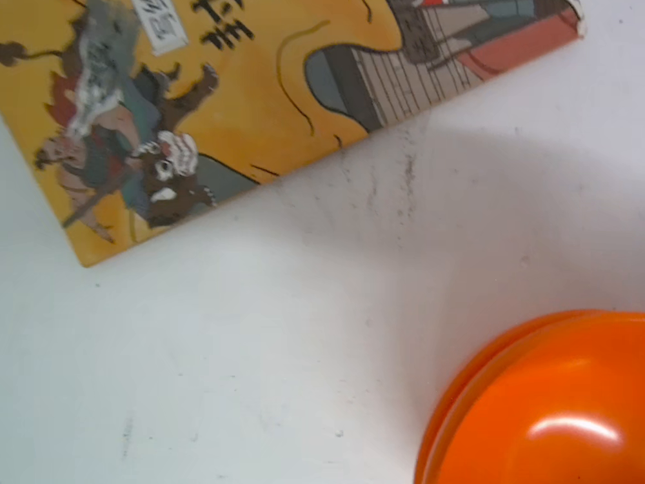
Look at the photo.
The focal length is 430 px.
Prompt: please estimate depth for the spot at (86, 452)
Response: Close to 7.6 in.

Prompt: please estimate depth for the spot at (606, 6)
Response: Close to 7.2 in.

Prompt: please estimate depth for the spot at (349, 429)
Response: Close to 7.2 in.

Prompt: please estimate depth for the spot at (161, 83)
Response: Close to 7.5 in.

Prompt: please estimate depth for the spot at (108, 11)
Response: Close to 7.6 in.

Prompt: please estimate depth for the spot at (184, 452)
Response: Close to 7.4 in.

